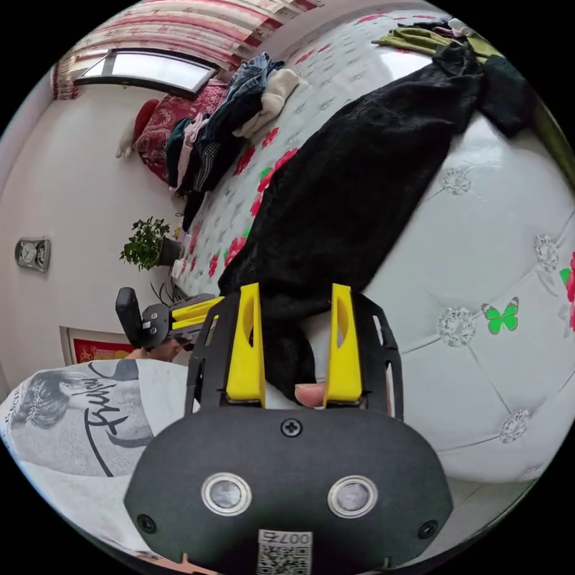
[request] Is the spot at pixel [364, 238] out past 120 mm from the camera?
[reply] Yes.
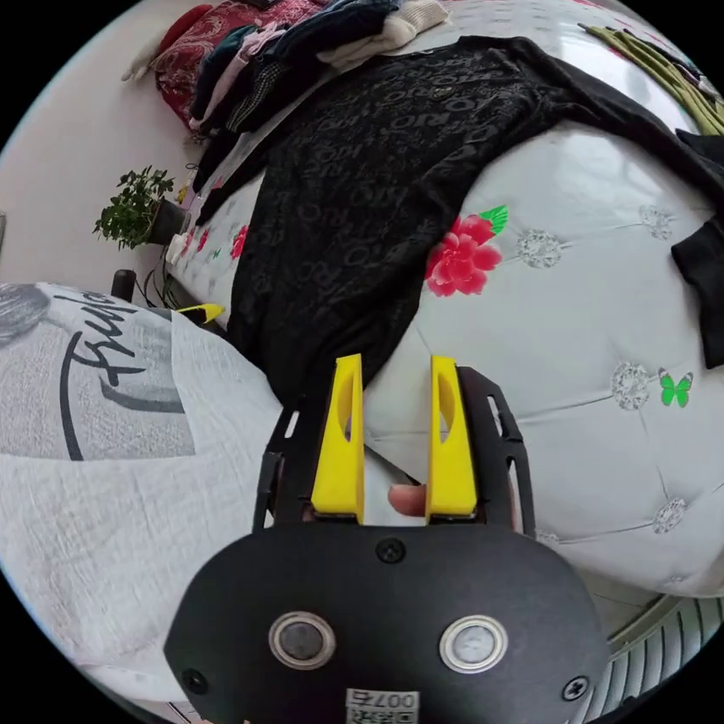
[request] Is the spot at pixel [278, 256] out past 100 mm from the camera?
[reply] Yes.
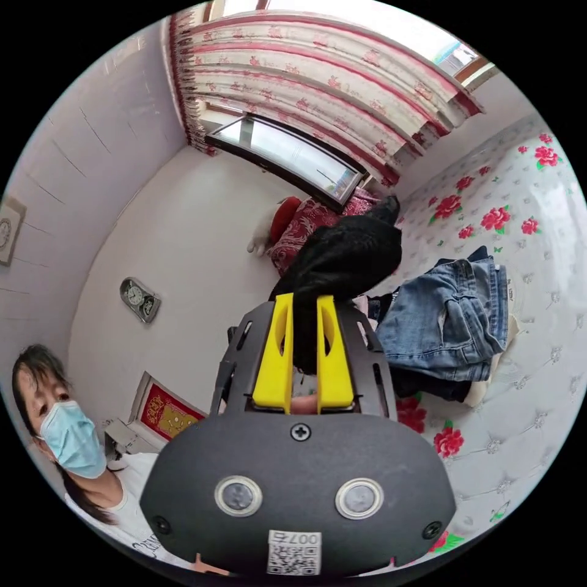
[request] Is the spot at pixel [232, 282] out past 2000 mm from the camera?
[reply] No.
